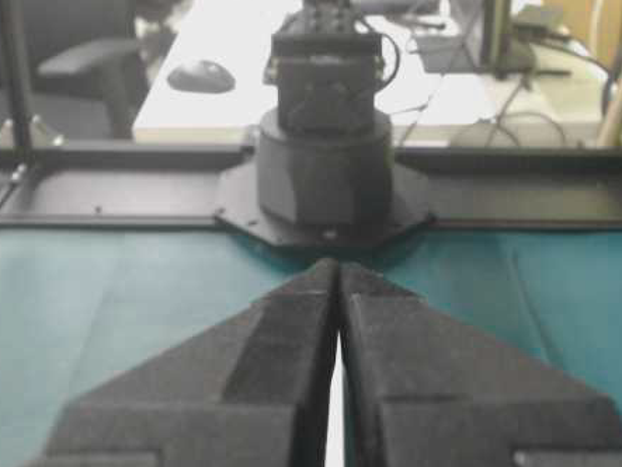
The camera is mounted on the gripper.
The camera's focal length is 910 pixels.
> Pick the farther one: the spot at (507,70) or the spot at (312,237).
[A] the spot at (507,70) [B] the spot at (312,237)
A
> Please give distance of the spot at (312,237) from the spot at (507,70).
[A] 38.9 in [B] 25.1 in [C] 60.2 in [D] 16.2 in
B
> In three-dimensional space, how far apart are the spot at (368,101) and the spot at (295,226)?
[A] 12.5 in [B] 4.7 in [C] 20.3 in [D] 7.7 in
B
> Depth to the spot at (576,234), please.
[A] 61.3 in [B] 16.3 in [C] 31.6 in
C
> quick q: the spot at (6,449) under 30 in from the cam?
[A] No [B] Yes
B
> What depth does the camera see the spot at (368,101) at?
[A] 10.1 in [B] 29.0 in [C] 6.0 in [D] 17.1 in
B
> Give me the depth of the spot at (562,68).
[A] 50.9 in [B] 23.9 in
A
